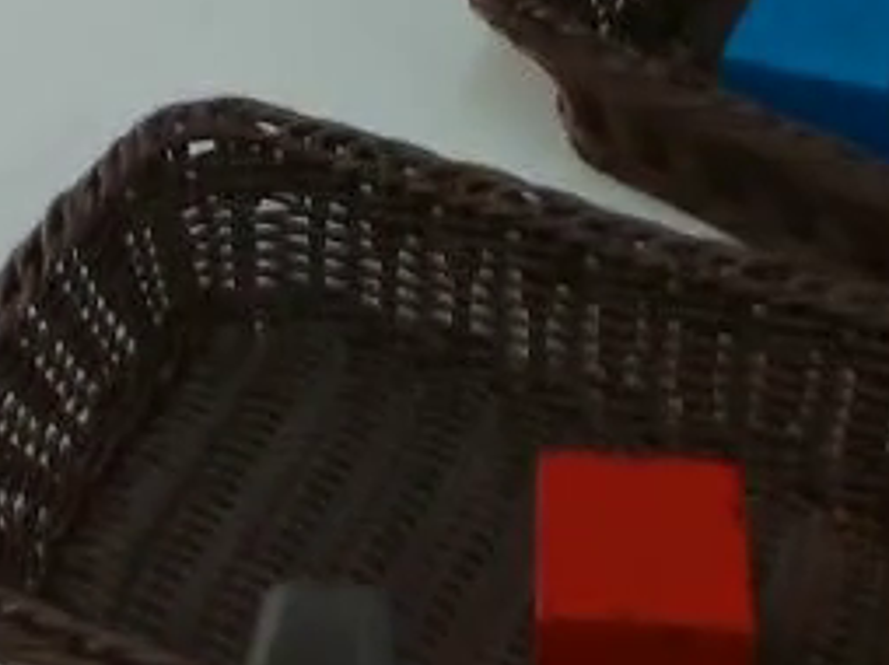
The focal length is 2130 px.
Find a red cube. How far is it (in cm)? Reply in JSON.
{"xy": [645, 596], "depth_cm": 48.4}
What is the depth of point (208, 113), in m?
0.62
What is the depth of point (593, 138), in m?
0.67
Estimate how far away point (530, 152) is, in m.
0.69
